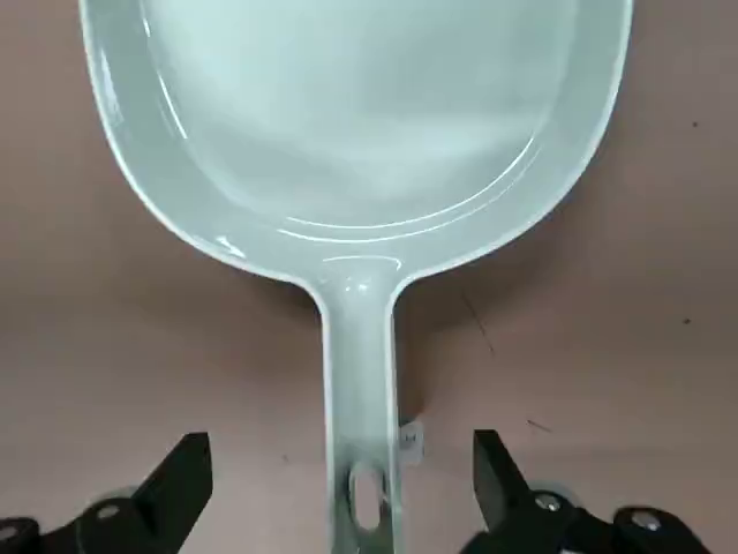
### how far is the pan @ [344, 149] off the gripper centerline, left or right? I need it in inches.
left: 0.2 in

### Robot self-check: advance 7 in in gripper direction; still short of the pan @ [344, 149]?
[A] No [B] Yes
[A] No

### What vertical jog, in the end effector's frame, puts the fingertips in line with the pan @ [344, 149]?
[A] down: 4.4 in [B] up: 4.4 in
[B] up: 4.4 in

